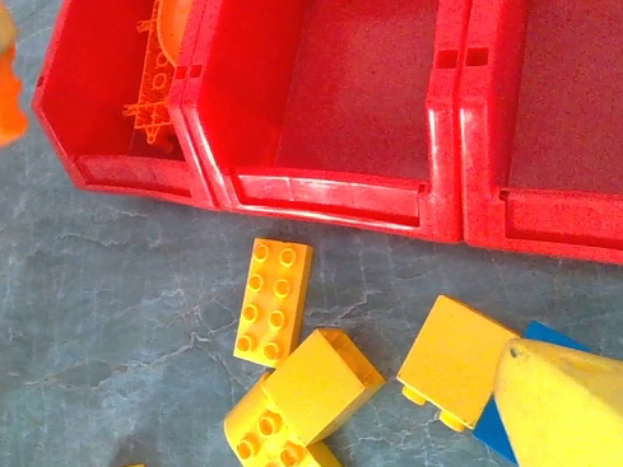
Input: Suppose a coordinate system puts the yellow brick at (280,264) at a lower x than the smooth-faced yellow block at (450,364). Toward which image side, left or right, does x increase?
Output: right
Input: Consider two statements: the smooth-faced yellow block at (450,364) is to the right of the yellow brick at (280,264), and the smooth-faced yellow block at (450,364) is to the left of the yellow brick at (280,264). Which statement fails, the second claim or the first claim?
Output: the second claim
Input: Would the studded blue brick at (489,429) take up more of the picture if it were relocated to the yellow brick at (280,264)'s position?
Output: no
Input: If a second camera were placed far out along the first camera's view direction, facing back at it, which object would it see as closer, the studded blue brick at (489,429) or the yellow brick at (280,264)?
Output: the yellow brick
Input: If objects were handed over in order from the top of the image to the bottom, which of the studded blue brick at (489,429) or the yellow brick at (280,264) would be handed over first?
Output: the yellow brick
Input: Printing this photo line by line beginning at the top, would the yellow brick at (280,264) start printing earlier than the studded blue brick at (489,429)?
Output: yes
